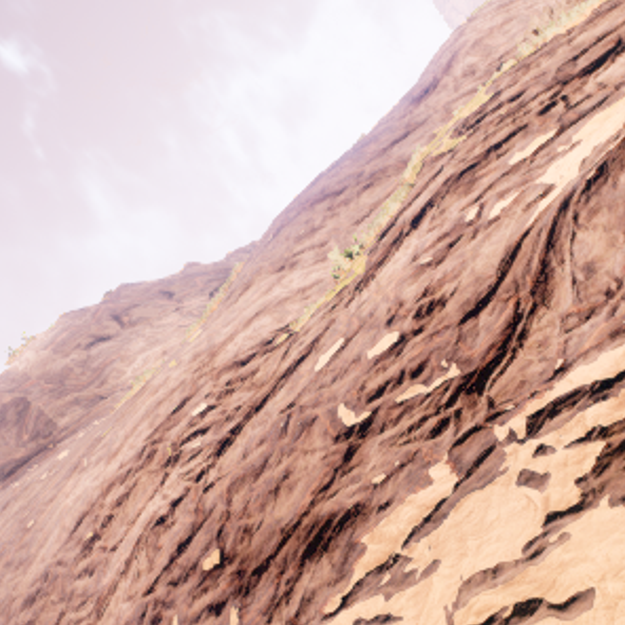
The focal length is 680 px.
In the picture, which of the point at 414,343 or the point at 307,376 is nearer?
the point at 414,343

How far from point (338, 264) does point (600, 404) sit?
22.8ft

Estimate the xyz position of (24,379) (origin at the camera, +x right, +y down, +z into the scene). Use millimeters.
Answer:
(-13960, 3411, 32571)

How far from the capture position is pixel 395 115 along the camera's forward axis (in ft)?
49.8

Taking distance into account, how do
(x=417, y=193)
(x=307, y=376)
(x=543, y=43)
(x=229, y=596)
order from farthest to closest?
1. (x=543, y=43)
2. (x=417, y=193)
3. (x=307, y=376)
4. (x=229, y=596)

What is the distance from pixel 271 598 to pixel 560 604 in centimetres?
335

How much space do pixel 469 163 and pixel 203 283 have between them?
30.9 metres

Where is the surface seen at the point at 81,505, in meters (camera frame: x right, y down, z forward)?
(-4.41, 3.72, 12.38)

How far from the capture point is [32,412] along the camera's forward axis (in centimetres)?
2972

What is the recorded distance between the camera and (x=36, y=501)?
628 inches

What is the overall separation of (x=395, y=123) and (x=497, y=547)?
41.4ft

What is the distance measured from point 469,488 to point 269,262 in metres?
10.3

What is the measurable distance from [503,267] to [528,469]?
2.52 metres

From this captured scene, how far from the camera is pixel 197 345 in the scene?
44.0 feet

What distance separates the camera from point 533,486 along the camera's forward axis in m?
3.45

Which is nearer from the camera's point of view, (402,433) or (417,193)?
(402,433)

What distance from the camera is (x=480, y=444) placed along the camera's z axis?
4.29m

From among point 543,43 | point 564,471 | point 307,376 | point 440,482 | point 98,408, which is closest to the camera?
point 564,471

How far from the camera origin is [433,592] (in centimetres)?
340

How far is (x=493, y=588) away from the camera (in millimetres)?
3045

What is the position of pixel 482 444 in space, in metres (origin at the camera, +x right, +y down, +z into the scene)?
(1.09, 0.87, 4.26)

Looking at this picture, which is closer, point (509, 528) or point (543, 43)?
point (509, 528)

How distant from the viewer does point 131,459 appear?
11.6 metres
